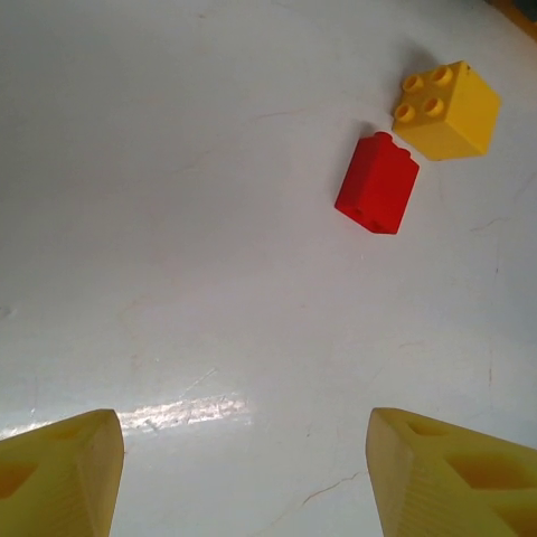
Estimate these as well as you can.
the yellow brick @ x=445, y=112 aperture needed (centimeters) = 4.8
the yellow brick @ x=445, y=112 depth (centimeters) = 20.5
